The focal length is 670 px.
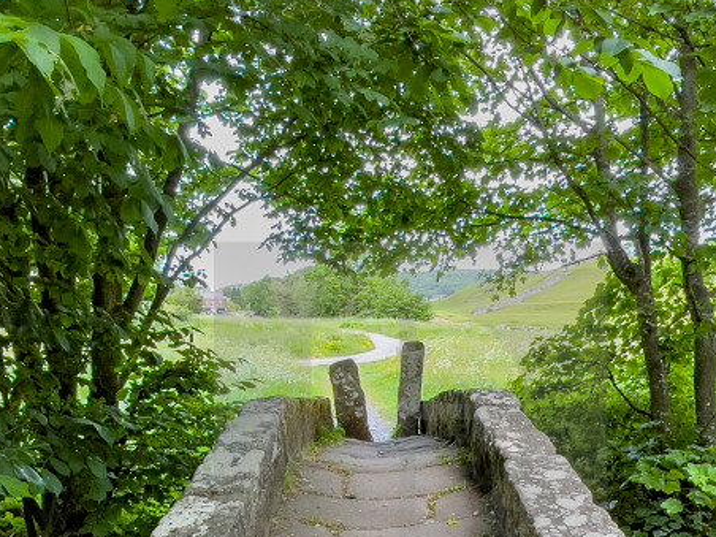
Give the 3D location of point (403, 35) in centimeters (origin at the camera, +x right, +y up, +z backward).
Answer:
(21, 93, -312)

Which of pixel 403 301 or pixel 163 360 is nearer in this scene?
pixel 163 360

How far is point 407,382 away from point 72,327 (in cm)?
791

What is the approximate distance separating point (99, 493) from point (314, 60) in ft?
6.97

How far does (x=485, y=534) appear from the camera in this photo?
3421 mm

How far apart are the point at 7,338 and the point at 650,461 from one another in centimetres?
438

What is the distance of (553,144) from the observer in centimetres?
604

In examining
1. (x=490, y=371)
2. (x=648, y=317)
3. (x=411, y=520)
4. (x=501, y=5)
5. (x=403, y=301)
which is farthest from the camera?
(x=403, y=301)

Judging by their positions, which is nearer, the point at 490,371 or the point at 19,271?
the point at 19,271

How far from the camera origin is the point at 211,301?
20.6 ft

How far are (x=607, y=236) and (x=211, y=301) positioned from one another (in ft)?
12.5

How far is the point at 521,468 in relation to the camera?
132 inches

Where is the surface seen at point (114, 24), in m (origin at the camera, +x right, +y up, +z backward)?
(-0.78, 0.75, -2.52)

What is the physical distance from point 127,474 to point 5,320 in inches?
54.3

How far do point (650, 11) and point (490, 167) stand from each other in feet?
10.0

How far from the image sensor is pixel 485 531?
3466 mm

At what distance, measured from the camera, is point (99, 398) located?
161 inches

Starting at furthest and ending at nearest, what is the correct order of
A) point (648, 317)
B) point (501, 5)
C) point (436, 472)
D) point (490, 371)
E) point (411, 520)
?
1. point (490, 371)
2. point (648, 317)
3. point (436, 472)
4. point (411, 520)
5. point (501, 5)

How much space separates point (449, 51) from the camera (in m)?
3.38

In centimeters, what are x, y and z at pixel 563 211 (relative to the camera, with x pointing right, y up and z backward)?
(209, 49, -692)

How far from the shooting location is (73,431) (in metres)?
3.06

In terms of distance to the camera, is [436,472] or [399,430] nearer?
[436,472]

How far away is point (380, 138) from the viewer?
5.60 m
